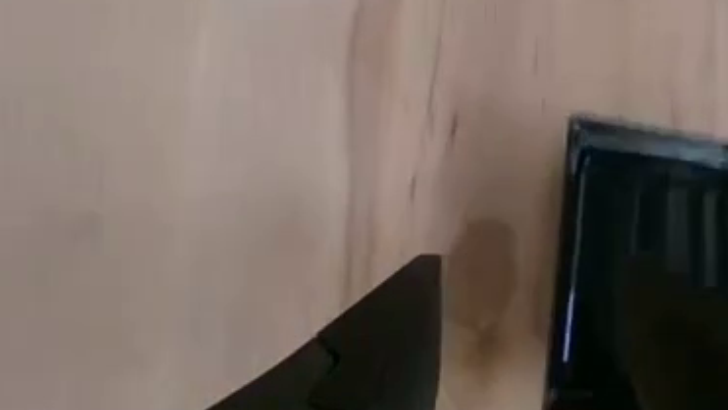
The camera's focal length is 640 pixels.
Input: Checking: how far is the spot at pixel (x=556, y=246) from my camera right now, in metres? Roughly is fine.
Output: Looks like 0.14 metres.
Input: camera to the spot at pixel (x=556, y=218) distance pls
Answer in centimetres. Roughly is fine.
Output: I'd estimate 14 centimetres.
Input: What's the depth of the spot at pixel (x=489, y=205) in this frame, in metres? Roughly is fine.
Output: Roughly 0.14 metres from the viewpoint.
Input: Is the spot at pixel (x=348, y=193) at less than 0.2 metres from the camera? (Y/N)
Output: Y.
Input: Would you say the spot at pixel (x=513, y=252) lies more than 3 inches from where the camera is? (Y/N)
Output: Y.
